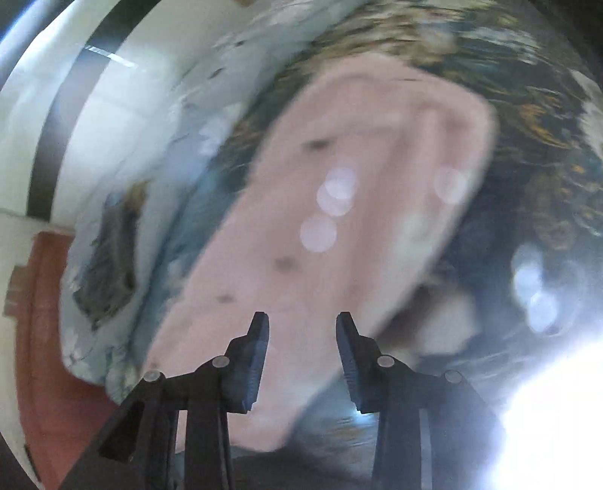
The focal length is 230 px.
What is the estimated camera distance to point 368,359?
8.0cm

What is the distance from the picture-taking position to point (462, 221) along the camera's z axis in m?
0.126

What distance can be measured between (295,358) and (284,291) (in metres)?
0.060

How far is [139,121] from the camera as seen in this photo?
1.050 metres

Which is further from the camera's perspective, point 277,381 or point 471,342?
point 277,381

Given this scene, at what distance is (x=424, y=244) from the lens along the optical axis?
0.461 ft

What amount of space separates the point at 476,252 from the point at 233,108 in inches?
15.36

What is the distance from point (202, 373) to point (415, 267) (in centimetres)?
13.9

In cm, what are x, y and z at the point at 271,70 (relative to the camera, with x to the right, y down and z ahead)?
(-4.8, -31.3, 29.5)

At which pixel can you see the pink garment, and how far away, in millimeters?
(338, 211), 184 millimeters

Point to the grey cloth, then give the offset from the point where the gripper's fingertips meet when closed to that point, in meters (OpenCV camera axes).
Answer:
(110, 264), offset (-0.469, -0.017, 0.301)

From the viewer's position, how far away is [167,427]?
52 mm

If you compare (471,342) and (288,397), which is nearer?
(471,342)

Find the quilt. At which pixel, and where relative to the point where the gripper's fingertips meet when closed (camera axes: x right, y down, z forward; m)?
(158, 181), offset (-0.297, -0.195, 0.275)

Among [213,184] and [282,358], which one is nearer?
[282,358]

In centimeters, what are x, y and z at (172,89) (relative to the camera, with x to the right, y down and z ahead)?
(-61.9, -81.2, 77.4)

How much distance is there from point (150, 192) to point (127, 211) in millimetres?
109

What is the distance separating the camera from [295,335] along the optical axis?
0.622 feet

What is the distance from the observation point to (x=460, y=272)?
0.402ft

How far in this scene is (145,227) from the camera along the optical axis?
1.356 ft
